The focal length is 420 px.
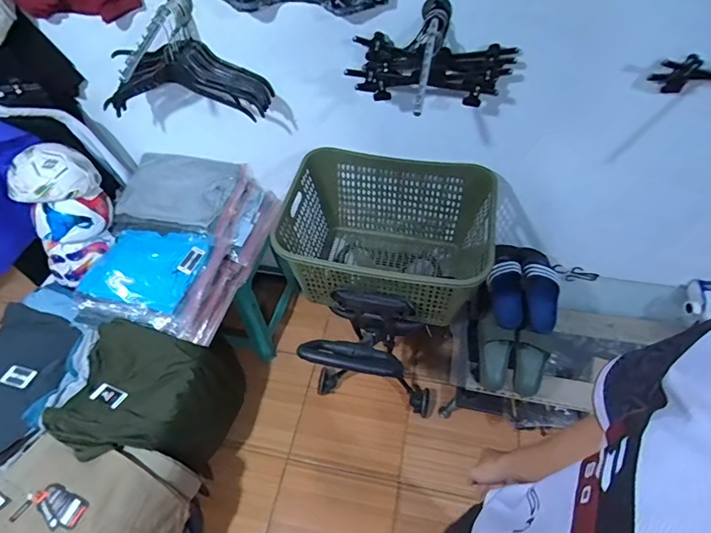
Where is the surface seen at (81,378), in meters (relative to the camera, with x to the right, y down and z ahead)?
(-0.757, 0.309, 1.169)

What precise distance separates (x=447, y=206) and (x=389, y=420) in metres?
0.817

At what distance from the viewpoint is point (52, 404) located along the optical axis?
3.483 ft

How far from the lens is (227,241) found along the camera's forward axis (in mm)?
1291

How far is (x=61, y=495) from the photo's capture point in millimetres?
929

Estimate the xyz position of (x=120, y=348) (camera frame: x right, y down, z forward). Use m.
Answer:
(-0.664, 0.233, 1.195)

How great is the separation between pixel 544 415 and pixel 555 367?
22.4cm

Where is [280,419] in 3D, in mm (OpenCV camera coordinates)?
(-282, 571, 1580)

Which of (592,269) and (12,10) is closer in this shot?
(12,10)

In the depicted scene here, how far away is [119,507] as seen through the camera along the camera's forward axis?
3.083ft

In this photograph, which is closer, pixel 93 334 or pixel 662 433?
pixel 662 433

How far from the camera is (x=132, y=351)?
1188 millimetres

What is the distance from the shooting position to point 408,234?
1.419 metres

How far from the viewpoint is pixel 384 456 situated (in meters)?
1.504

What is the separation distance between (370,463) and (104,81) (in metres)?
1.479

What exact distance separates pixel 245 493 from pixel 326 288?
32.22 inches

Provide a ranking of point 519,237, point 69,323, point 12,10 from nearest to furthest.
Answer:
1. point 12,10
2. point 69,323
3. point 519,237

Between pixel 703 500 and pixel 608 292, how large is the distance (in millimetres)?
1494

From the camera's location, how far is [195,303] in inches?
47.04

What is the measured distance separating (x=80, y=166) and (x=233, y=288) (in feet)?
1.756

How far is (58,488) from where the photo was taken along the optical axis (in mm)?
940

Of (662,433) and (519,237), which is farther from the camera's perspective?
(519,237)

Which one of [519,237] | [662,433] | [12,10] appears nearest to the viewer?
[662,433]
